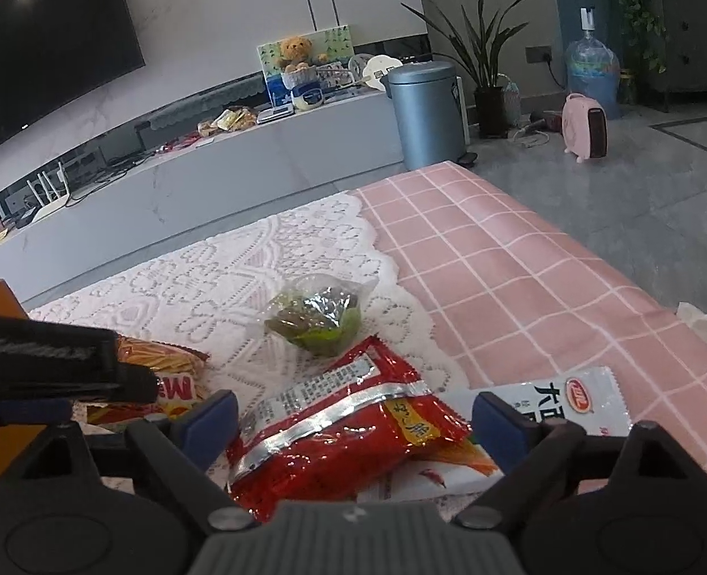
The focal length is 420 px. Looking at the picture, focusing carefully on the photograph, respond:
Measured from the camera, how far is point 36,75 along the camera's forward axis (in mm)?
1177

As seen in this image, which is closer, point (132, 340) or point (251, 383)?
point (132, 340)

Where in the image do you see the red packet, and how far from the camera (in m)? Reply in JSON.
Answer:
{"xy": [346, 435], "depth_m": 0.178}

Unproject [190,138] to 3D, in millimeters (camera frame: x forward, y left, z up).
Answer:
(1611, 682, 625)

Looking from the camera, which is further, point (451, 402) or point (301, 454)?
point (451, 402)

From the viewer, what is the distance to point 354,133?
1.532 m

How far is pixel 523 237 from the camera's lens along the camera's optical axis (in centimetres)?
32.5

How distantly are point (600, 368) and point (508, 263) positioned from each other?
0.122m

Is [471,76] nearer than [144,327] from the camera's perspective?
No

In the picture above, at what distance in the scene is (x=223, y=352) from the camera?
0.955 ft

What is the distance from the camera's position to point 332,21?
1.518 meters

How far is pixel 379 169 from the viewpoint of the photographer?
5.337 feet

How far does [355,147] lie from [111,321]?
134.5 centimetres

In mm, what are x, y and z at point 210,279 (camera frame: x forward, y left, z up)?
(386, 135, 8)

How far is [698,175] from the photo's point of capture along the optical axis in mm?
1146

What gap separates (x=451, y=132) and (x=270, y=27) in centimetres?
85.1

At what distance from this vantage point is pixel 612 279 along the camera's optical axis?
10.34 inches

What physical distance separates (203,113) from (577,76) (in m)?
1.801
